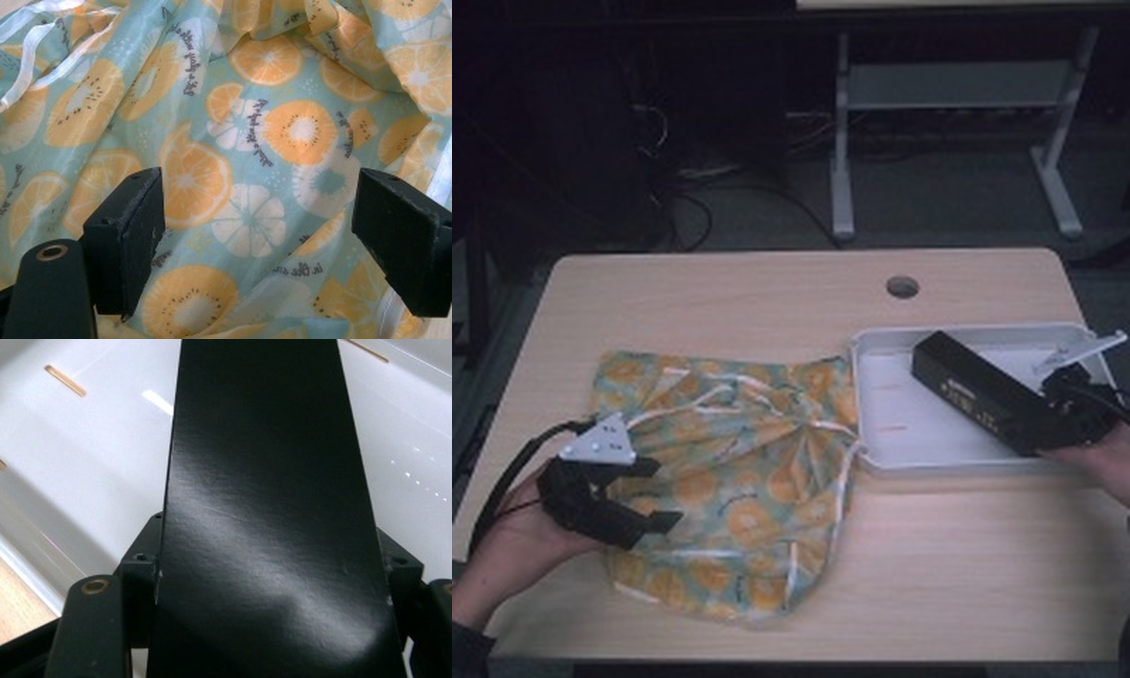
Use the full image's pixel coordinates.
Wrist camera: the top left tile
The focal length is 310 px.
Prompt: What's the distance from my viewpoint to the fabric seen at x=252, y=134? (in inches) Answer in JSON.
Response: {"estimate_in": 7.5}

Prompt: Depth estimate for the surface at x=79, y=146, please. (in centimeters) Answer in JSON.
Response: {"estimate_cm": 13.5}

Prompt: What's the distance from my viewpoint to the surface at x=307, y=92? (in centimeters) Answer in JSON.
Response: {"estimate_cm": 20.6}

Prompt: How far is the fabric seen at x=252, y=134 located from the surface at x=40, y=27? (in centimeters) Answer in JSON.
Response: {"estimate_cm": 15.3}

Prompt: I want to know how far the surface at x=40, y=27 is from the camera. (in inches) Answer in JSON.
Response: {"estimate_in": 7.8}

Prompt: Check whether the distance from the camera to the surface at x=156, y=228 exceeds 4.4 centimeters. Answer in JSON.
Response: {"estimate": true}

